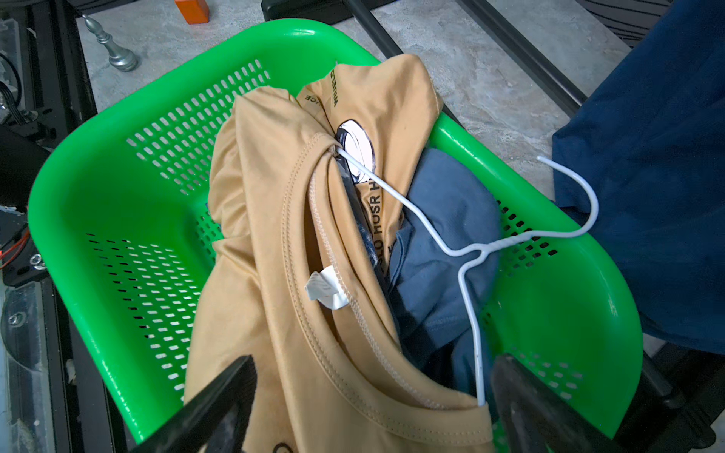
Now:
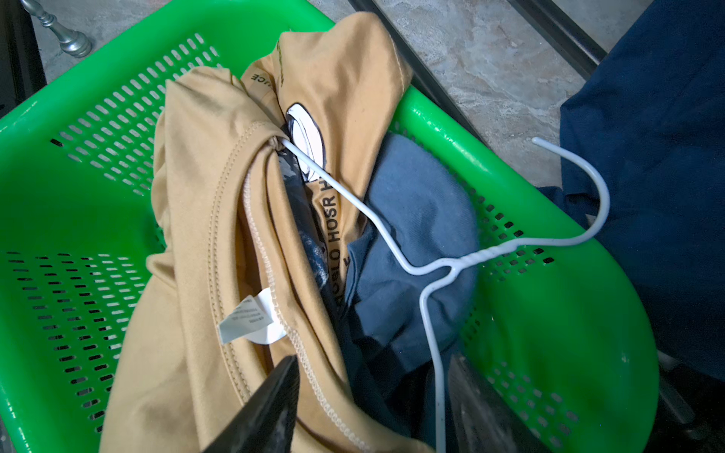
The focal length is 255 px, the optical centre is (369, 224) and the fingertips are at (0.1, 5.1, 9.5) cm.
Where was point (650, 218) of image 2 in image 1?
[626, 221]
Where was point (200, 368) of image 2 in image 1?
[280, 327]
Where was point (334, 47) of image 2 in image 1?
[386, 78]
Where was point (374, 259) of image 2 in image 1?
[416, 245]
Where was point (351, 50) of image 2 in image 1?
[399, 81]
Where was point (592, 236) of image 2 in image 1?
[586, 231]
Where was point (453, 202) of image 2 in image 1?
[481, 200]
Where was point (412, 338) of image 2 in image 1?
[442, 316]
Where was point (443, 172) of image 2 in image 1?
[472, 177]
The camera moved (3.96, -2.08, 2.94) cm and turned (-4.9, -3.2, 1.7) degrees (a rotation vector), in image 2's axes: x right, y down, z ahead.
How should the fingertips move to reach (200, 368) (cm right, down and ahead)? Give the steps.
Same point in image 1: (280, 327)
Lens distortion: small
With the camera's turn undone = (280, 327) rotated by (4.9, 3.2, -1.7) degrees = (301, 303)
Parallax in x = 301 - 200 = 101 px
Pixels from centre = 301 - 369 = -68 px
Depth = (focal length × move right - pixels from centre × move ahead) / parallax = (255 × 3.96 - (-68) × 2.94) / 101 = (1009.8 - (-199.92)) / 101 = 1209.72 / 101 = 12.0 cm
Right of the camera ≈ -8.0 cm
Down from the camera ≈ 6.4 cm
Offset = (right, down, depth) - fingertips = (-8.0, 6.4, 12.0) - (0.1, 5.1, 9.5) = (-8.1, 1.3, 2.5) cm
Between the fingers? no
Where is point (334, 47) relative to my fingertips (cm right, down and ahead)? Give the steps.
Same point in image 1: (386, 78)
Lens distortion: small
With the camera's turn undone = (386, 78) rotated by (4.9, 3.2, -1.7) degrees = (397, 46)
Parallax in x = 397 - 334 = 63 px
Pixels from centre = 397 - 369 = 28 px
Depth = (focal length × move right - pixels from centre × move ahead) / parallax = (255 × 3.96 - 28 × 2.94) / 63 = (1009.8 - 82.32) / 63 = 927.48 / 63 = 14.7 cm
Right of the camera ≈ -2.0 cm
Down from the camera ≈ -9.5 cm
Offset = (right, down, depth) - fingertips = (-2.0, -9.5, 14.7) - (0.1, 5.1, 9.5) = (-2.1, -14.6, 5.2) cm
Between the fingers? no
